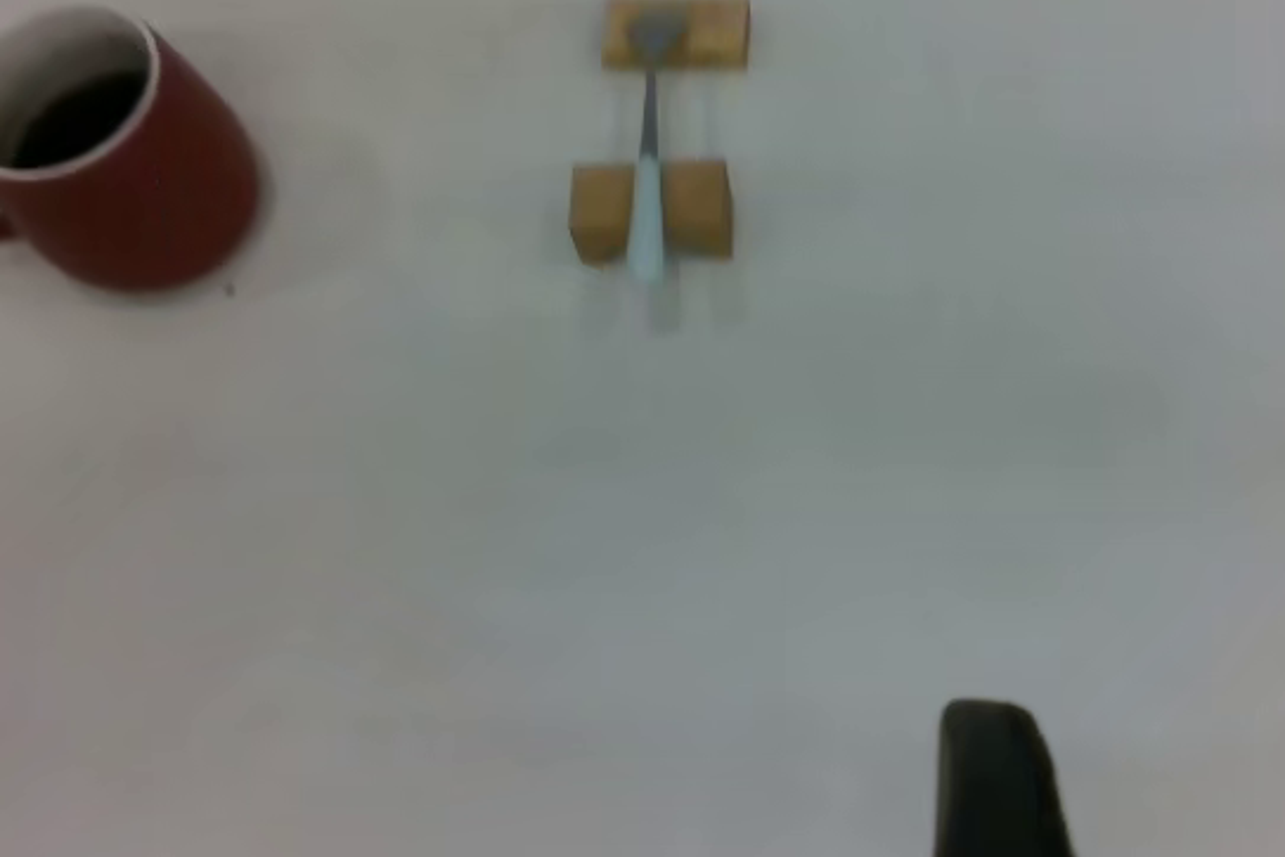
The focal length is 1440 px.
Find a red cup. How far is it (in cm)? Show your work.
Pixel: (131, 157)
Edges: (131, 17), (131, 290)
Apparent size = 290 - 17 = 273 px
Real size ~ 10.1 cm
Distance from the camera = focal length * real size / apparent size = 1440 * 10.1 / 273 = 53.3 cm
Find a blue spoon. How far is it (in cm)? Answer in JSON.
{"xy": [647, 157], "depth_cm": 54.5}
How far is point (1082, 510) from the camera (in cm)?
51.0
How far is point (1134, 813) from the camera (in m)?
0.469
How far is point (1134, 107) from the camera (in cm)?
57.5
